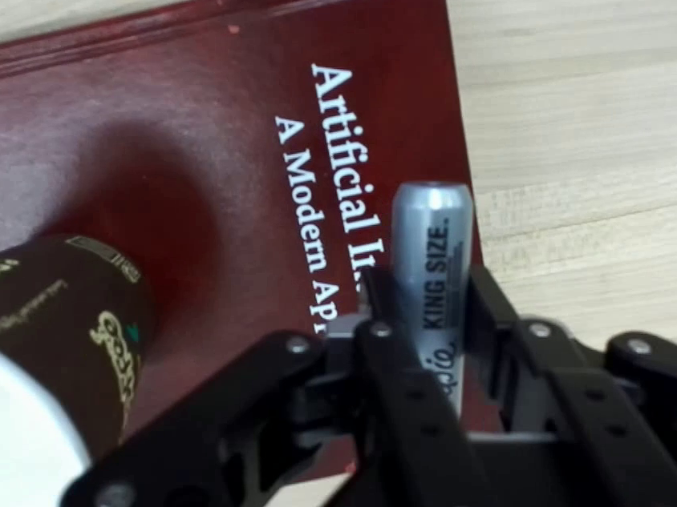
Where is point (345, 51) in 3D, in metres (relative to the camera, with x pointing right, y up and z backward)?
(0.002, 0.069, -0.201)

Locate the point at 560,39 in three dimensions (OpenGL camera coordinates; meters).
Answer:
(0.090, 0.087, -0.240)

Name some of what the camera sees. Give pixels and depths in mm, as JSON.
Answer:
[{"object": "marker", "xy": [434, 261], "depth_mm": 155}]

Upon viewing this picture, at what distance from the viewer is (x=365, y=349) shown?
11.9cm

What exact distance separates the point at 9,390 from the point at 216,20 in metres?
0.14

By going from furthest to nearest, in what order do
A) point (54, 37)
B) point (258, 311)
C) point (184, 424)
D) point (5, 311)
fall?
point (258, 311) → point (54, 37) → point (5, 311) → point (184, 424)

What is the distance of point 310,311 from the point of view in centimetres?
23.0

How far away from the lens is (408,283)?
158mm

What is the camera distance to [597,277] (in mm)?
272

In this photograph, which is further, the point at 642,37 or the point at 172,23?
the point at 642,37

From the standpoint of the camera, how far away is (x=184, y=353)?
0.763ft

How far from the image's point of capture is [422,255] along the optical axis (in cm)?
15.5

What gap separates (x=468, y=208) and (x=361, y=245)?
0.238 feet

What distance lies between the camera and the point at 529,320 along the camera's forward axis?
134mm

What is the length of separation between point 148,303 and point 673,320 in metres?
0.24

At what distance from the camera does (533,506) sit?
83 millimetres

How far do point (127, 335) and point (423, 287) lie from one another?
91mm

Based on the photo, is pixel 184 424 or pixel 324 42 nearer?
pixel 184 424
